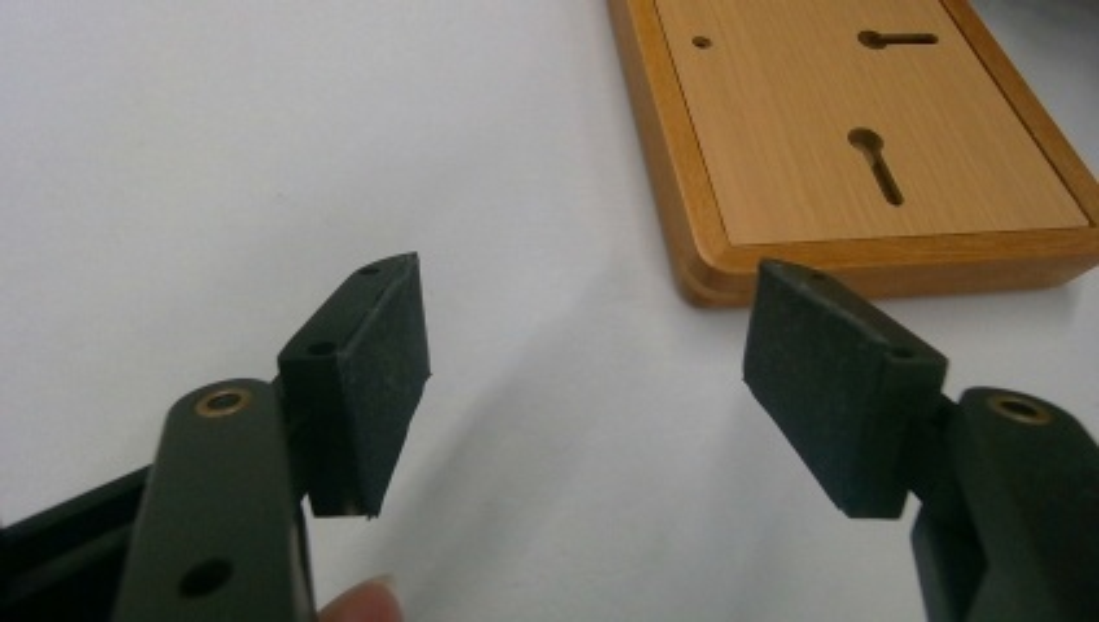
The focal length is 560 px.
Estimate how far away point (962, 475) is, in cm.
6.4
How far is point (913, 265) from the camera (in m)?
0.145
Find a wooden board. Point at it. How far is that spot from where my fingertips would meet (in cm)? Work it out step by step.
Where the fingertips would meet: at (574, 286), depth ≈ 10.8 cm
Wooden board: at (768, 89), depth ≈ 16.8 cm
Ahead = object depth - fingertip depth = 16.8 - 10.8 = 6.0 cm
Right of the fingertips ≈ 6.1 cm
Down from the fingertips ≈ -6.2 cm
Straight-line distance = √(ahead² + right² + down²) = √(6.0² + 6.1² + (-6.2)²) = 10.6 cm
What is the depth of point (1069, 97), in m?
0.211
